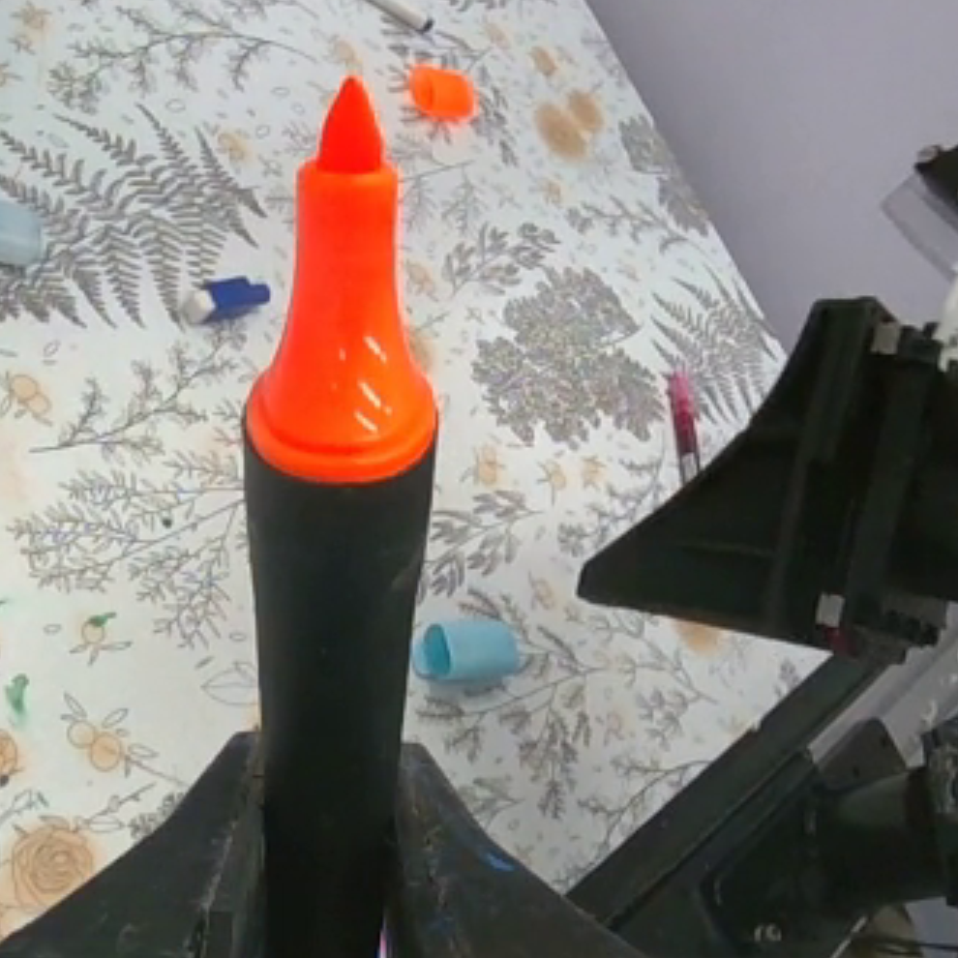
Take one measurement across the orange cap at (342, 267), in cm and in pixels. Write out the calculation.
Physical size ~ 3.0 cm
Edges: (342, 91), (342, 480)
Size in the image = 480 - 91 = 389 px
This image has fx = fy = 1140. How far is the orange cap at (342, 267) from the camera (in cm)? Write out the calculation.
Distance from the camera = focal length * physical size / size in the image = 1140 * 3.0 / 389 = 8.8 cm
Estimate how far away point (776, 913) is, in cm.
53.5
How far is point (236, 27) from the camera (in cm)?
53.8
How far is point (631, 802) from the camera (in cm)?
51.2
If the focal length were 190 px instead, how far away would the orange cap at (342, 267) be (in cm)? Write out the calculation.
Distance from the camera = focal length * physical size / size in the image = 190 * 3.0 / 389 = 1.5 cm
